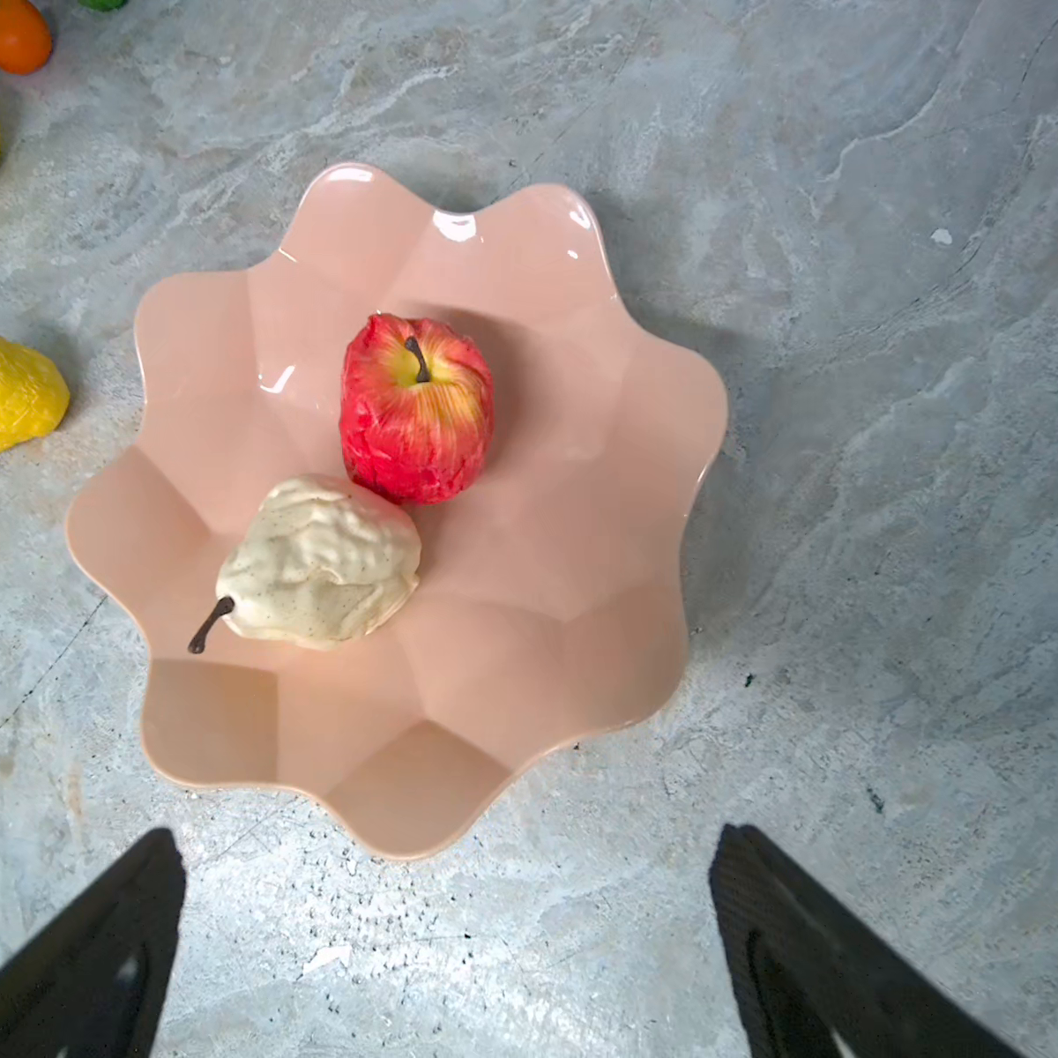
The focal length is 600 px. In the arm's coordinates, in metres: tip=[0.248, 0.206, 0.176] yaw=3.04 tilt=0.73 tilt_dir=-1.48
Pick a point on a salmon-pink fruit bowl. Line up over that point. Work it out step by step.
Salmon-pink fruit bowl: pixel (531, 651)
Where the gripper would land: (498, 763)
Error right in the picture ≈ 0.012 m
Error up in the picture ≈ 0.036 m
Picture right, in the arm's axes = (cos(yaw), sin(yaw)) = (cos(3.04), sin(3.04)) = (-0.995, 0.101)
Picture up, in the arm's axes = (-sin(yaw), cos(yaw)) = (-0.101, -0.995)
Move = error right * picture right + error up * picture up = 0.012 * (-0.995, 0.101) + 0.036 * (-0.101, -0.995) = (-0.016, -0.035) m
New position = tip + move = (0.248, 0.206) + (-0.016, -0.035) = (0.232, 0.171) m
Length of the move = sqrt((-0.016)^2 + (-0.035)^2) = 0.038 m
Lined up before the move (within 0.02 m)? 0.038 >= 0.02, so no
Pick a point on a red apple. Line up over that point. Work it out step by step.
Red apple: pixel (413, 380)
Where the gripper would land: (498, 763)
Error right in the picture ≈ -0.025 m
Error up in the picture ≈ 0.127 m
Picture right, in the arm's axes = (cos(yaw), sin(yaw)) = (cos(3.04), sin(3.04)) = (-0.995, 0.101)
Picture up, in the arm's axes = (-sin(yaw), cos(yaw)) = (-0.101, -0.995)
Move = error right * picture right + error up * picture up = -0.025 * (-0.995, 0.101) + 0.127 * (-0.101, -0.995) = (0.012, -0.129) m
New position = tip + move = (0.248, 0.206) + (0.012, -0.129) = (0.260, 0.077) m
Length of the move = sqrt(0.012^2 + (-0.129)^2) = 0.130 m
Lined up before the move (within 0.02 m)? 0.130 >= 0.02, so no
